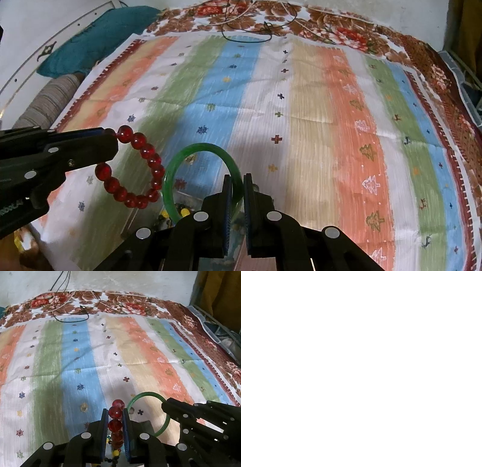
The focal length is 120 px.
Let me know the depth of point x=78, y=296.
74.0 cm.

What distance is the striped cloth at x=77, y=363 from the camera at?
39.3 cm.

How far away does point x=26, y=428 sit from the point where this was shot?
21.3 cm.

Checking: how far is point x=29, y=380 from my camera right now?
30.5 cm.

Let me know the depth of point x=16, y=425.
20.6 cm.

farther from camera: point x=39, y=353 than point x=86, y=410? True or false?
True.

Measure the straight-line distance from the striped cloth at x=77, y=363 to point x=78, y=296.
62.9 cm.

